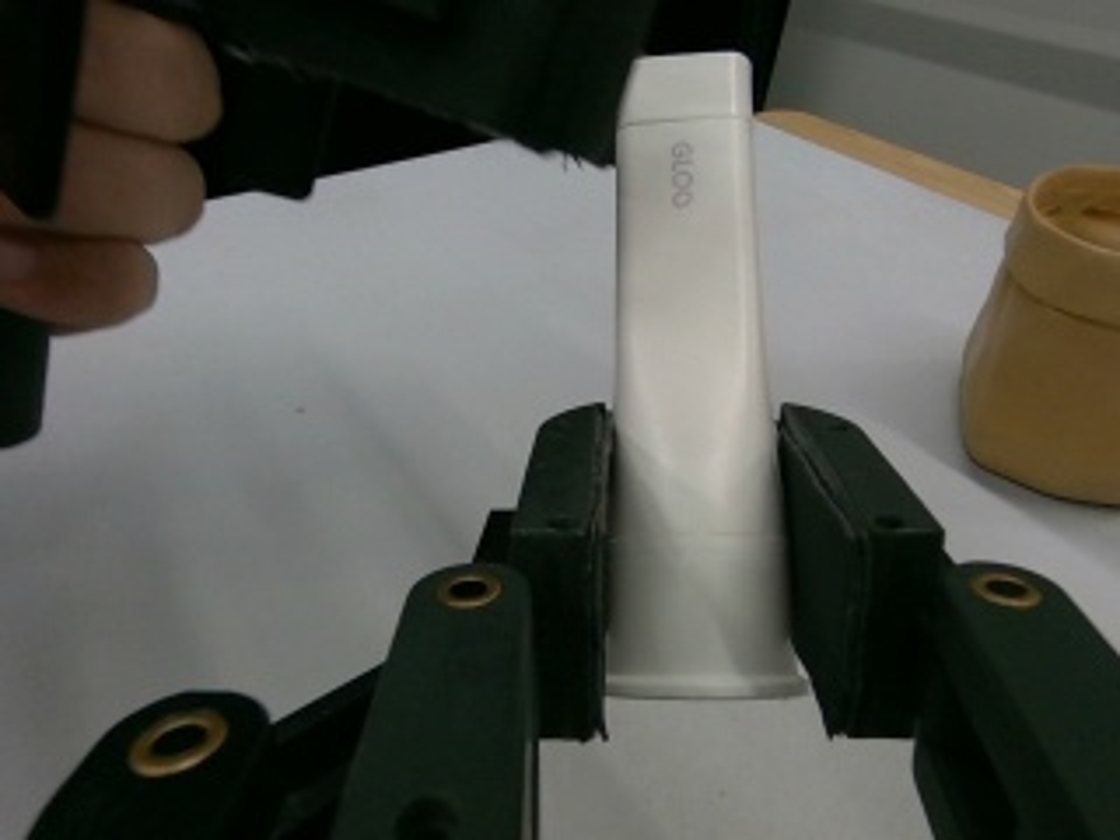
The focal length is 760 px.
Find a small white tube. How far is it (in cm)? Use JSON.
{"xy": [698, 589], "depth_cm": 7.9}
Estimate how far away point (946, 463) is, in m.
0.25
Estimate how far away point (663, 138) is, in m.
0.10
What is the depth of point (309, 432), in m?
0.25
